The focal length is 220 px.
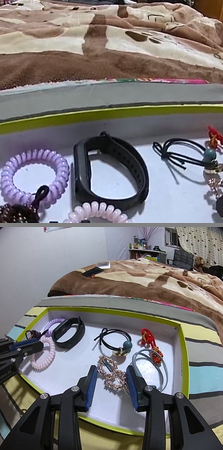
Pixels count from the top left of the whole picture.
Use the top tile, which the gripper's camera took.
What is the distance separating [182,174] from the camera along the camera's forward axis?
17.9cm

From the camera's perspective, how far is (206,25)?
1124 millimetres

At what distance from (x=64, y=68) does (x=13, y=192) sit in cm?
34.9

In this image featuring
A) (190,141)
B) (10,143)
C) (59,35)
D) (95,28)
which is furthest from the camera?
(95,28)

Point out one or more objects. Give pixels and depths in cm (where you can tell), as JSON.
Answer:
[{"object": "black fitness band", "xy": [111, 171]}, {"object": "purple coil tie", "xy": [35, 175]}, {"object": "brown blanket", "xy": [71, 44], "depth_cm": 62.9}]

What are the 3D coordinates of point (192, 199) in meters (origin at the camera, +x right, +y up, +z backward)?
(0.067, -0.064, -0.159)

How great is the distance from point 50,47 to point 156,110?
47.5 cm

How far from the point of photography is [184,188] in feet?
0.55

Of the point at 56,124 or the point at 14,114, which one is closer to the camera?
the point at 56,124

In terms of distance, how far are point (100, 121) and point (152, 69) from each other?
41.7 centimetres

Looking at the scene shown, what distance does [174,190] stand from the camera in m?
0.16

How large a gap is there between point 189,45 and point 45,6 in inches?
34.48

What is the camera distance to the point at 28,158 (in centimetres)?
16.4

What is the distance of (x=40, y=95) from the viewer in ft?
0.82

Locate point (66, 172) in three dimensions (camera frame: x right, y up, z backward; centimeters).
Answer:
(-3.2, -4.3, -15.4)

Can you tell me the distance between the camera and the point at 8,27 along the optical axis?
0.73 metres

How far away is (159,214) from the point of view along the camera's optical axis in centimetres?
14.3

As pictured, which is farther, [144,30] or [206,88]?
[144,30]
